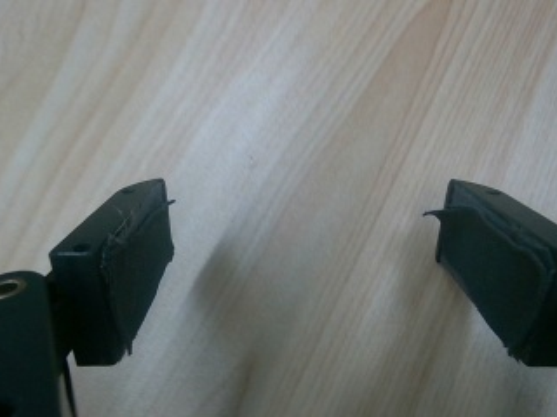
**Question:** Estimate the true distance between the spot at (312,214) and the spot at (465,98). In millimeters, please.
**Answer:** 63

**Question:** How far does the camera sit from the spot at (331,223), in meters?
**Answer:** 0.114

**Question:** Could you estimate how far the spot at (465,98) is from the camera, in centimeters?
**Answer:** 12.2

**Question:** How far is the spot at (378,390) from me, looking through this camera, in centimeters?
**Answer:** 9.8

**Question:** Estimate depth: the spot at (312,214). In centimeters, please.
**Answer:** 11.6

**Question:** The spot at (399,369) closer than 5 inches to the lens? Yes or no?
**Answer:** yes

